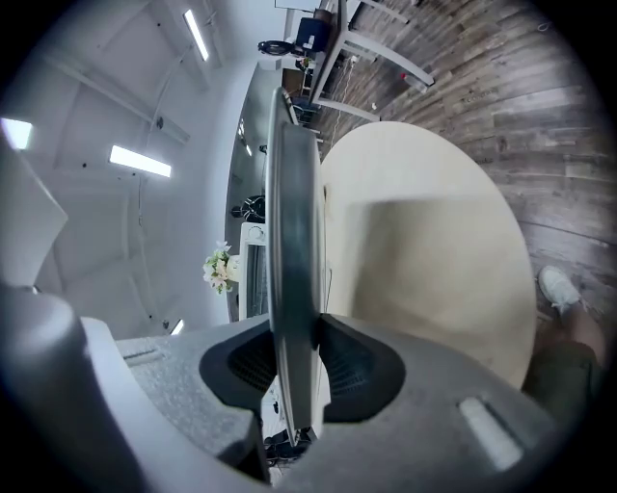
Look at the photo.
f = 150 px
estimated depth of point 420,240: 128 mm
excess range of point 197,140 relative to point 365,346: 2503 mm
point 306,371 depth estimate: 85 mm
camera range to point 228,118: 2739 mm
depth at point 330,289: 352 mm
point 174,186 z-depth: 2549 mm
